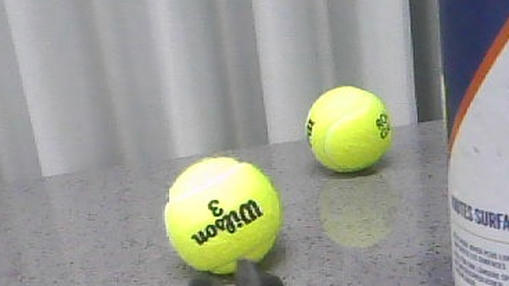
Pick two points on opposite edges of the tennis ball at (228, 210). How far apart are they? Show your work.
True span: about 6.7 cm
Edges: (168, 238), (275, 189)
Span in the image = sqrt((275 - 168)^2 + (238 - 189)^2) = 118 px
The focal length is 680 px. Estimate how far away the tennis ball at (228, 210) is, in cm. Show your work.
Distance = focal length * true span / span in the image = 680 * 6.7 / 118 = 38.6 cm
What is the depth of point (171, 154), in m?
0.690
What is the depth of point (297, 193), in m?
0.519
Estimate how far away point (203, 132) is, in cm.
67.8
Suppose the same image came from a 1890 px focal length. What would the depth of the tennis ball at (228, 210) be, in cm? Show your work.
Distance = focal length * true span / span in the image = 1890 * 6.7 / 118 = 107.3 cm
